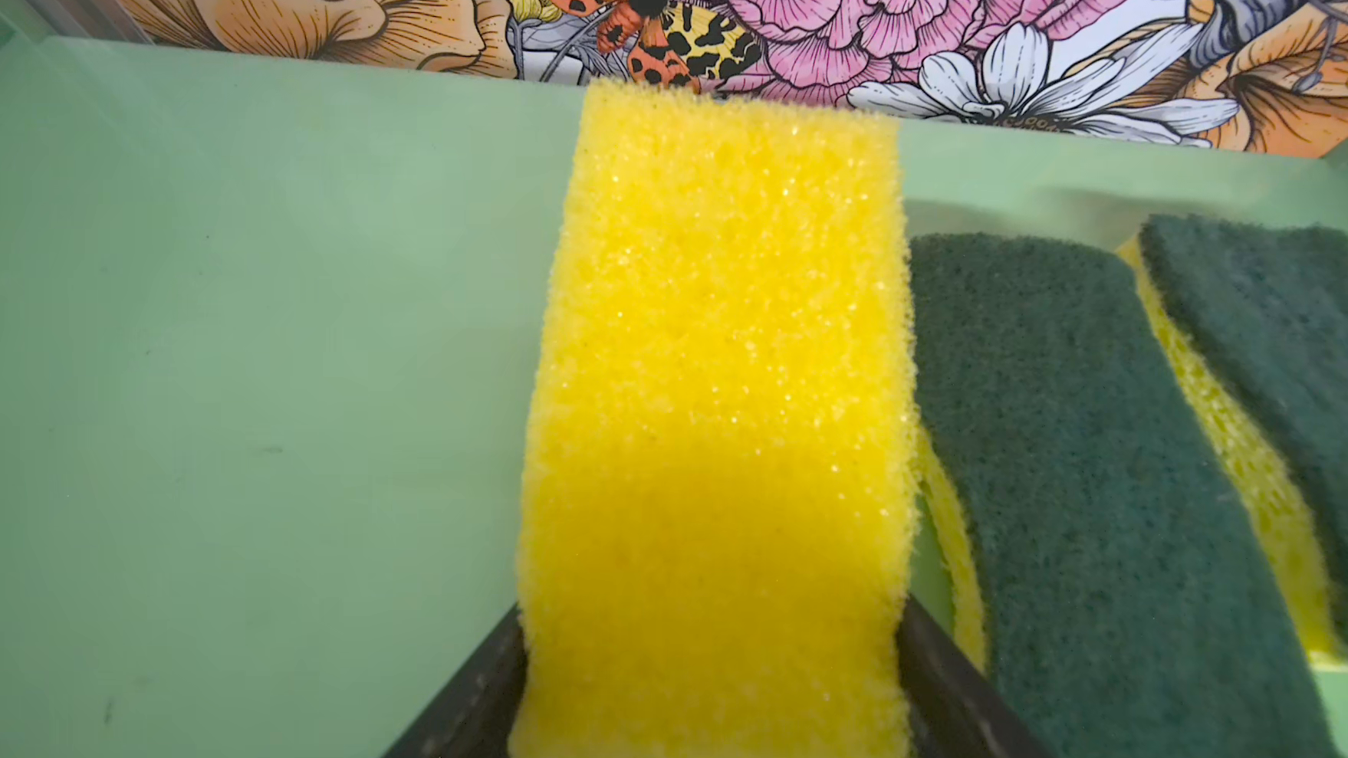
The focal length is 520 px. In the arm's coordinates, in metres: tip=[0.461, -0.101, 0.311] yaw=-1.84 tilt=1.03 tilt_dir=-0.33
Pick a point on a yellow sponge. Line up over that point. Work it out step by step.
Yellow sponge: pixel (718, 404)
Where the gripper would land: (704, 635)
Offset right in the image ≈ -0.001 m
Offset up in the image ≈ 0.031 m
Image right, in the arm's axes = (cos(yaw), sin(yaw)) = (cos(-1.84), sin(-1.84)) = (-0.266, -0.964)
Image up, in the arm's axes = (-sin(yaw), cos(yaw)) = (0.964, -0.266)
Move = offset right × image right + offset up × image up = -0.001 × (-0.266, -0.964) + 0.031 × (0.964, -0.266) = (0.030, -0.007) m
Goal = tip + move = (0.461, -0.101) + (0.030, -0.007) = (0.491, -0.108) m
Distance to move = √(0.030² + (-0.007)²) = 0.031 m
Lined up before moving (within 0.02 m)? 0.031 ≥ 0.02, so no
